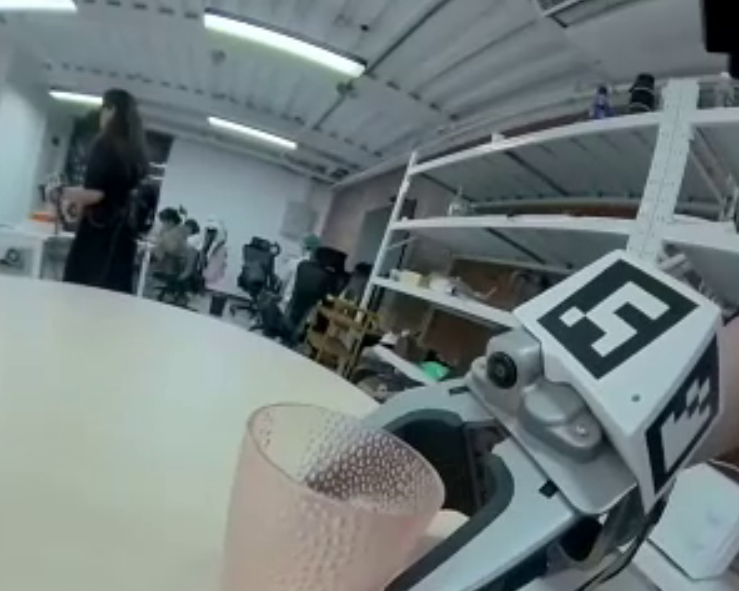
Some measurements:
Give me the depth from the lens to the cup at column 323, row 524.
About 11cm.
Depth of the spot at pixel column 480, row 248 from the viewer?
Estimated at 264cm.
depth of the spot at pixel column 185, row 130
Somewhere near 587cm.
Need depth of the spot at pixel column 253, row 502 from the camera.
Around 11cm.
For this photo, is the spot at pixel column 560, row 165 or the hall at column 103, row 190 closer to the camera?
The hall at column 103, row 190, it seems.
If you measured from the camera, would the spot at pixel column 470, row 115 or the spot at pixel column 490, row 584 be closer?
That's the spot at pixel column 490, row 584.
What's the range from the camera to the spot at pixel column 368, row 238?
It's roughly 411cm from the lens.
